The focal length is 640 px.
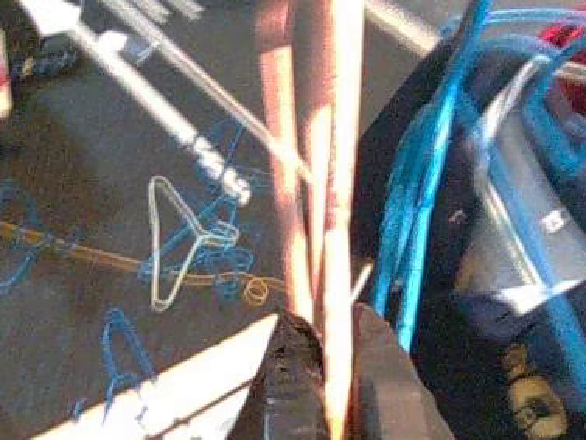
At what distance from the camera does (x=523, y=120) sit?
1.311ft

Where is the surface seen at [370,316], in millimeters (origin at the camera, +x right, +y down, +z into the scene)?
(11, 13, 86)

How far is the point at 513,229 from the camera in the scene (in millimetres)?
393

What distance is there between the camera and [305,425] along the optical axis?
73 mm

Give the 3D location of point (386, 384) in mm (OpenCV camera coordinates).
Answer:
(11, 20, 75)

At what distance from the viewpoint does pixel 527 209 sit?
15.27 inches

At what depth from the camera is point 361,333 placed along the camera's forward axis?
0.08 m

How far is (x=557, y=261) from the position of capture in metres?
0.37

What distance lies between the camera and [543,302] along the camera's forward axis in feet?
1.23

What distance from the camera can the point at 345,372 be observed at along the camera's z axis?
3.13 inches

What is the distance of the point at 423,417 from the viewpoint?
0.07m
